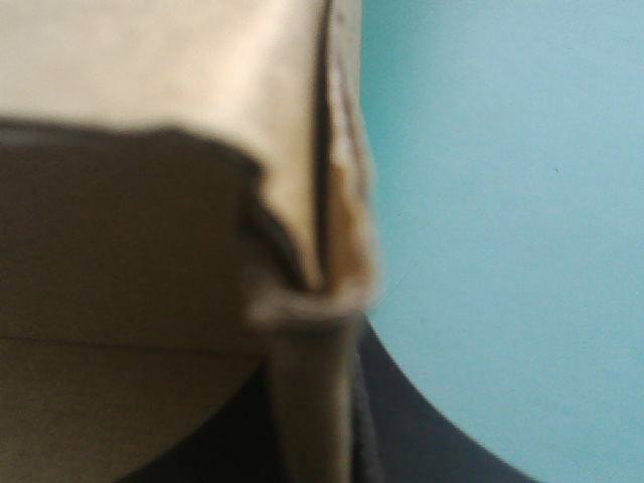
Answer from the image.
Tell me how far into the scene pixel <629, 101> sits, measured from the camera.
around 28.1 cm
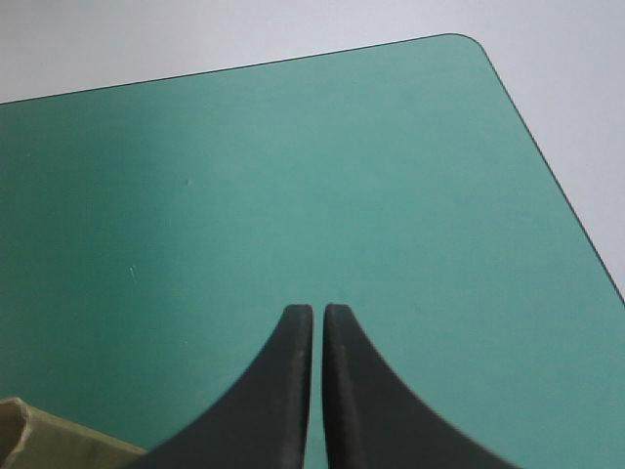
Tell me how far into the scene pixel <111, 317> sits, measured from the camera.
around 36.3 cm
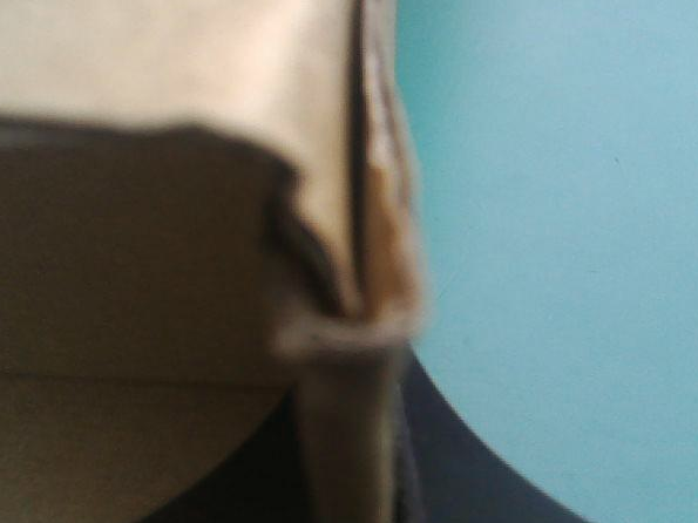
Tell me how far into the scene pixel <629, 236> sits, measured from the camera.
around 23.7 cm
